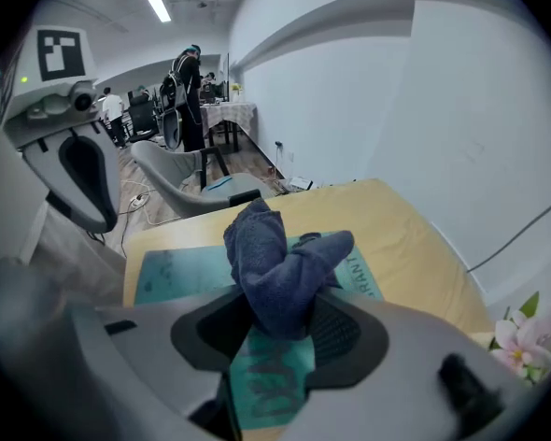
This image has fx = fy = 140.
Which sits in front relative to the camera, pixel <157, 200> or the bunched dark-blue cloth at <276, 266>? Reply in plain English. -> the bunched dark-blue cloth at <276, 266>
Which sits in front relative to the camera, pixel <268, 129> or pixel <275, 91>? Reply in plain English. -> pixel <275, 91>
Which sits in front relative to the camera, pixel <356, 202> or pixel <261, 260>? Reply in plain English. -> pixel <261, 260>
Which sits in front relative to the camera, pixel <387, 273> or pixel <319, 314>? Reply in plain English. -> pixel <319, 314>
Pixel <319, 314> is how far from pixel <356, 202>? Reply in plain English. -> Around 26.0 cm, point to point.
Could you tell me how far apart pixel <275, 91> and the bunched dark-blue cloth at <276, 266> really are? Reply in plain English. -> Somewhere around 179.4 cm.
